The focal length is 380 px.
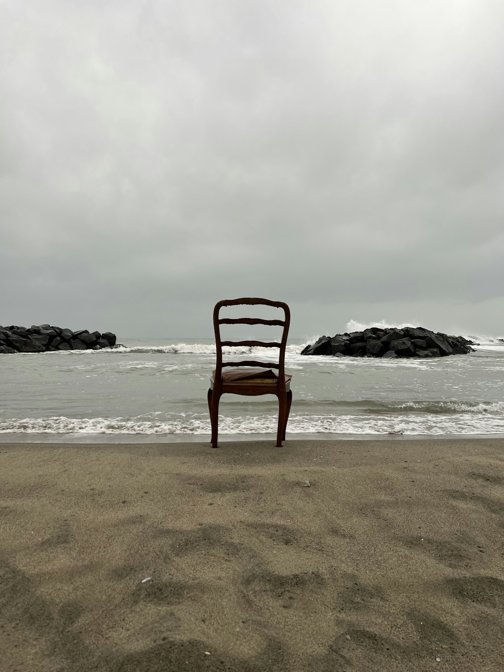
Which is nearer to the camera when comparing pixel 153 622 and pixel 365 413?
pixel 153 622

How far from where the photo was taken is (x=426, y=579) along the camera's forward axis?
159cm

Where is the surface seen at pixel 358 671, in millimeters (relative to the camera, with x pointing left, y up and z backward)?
(-320, -1007, -1136)

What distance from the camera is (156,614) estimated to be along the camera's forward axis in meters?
1.35

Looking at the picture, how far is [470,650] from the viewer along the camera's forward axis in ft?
4.02

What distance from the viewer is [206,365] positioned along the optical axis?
13.1m

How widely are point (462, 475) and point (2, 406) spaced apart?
6.16m

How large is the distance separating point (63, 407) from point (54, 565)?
461cm

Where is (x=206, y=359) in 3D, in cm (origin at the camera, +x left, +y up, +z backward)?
(198, -104, -1662)

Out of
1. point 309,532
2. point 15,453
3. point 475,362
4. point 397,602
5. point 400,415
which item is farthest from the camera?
point 475,362

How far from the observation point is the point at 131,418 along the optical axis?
506cm

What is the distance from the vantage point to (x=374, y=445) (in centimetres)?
383

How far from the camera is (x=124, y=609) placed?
1377 mm

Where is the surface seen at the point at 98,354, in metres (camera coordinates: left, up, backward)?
(8.69, -1.02, -21.38)

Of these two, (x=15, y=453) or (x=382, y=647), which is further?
(x=15, y=453)

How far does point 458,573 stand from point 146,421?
3.99 metres

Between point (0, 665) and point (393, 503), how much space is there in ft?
6.71

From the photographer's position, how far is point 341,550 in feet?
5.92

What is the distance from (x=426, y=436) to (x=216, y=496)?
9.63 ft

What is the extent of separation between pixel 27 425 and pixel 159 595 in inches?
158

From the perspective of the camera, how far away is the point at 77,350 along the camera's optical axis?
26.0 metres

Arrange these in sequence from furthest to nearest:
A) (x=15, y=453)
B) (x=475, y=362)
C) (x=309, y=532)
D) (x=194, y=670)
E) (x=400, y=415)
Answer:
(x=475, y=362)
(x=400, y=415)
(x=15, y=453)
(x=309, y=532)
(x=194, y=670)

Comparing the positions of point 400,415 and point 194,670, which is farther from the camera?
point 400,415
